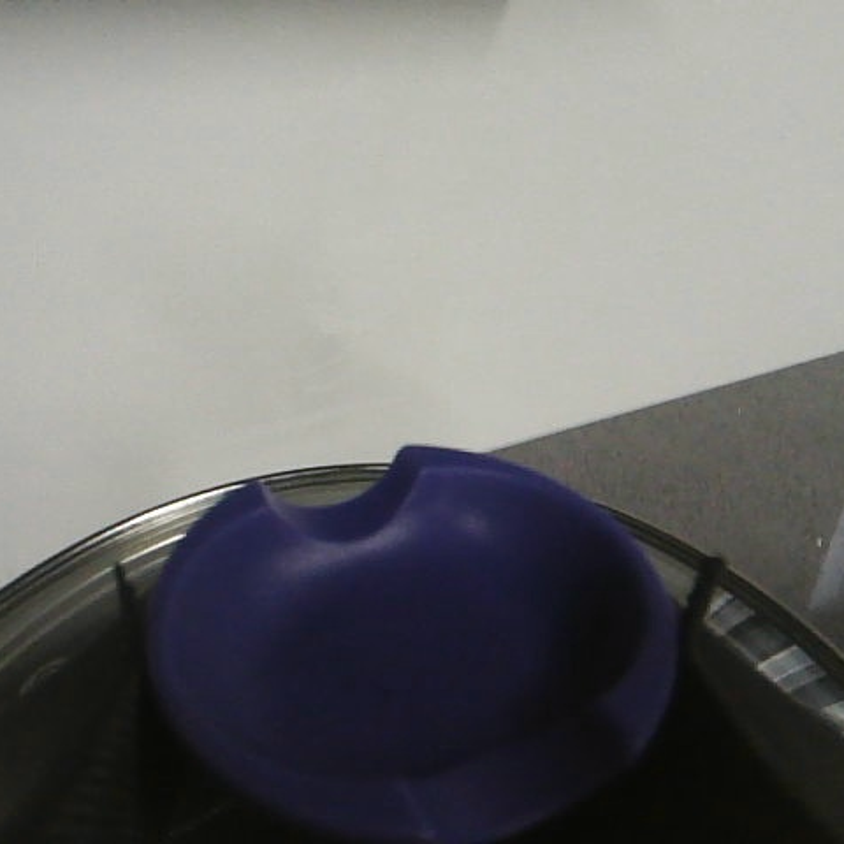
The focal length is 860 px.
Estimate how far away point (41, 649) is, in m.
0.176
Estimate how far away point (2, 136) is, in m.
0.328
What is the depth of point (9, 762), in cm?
6.7
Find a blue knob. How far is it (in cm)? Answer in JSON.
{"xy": [433, 658], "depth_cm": 9.6}
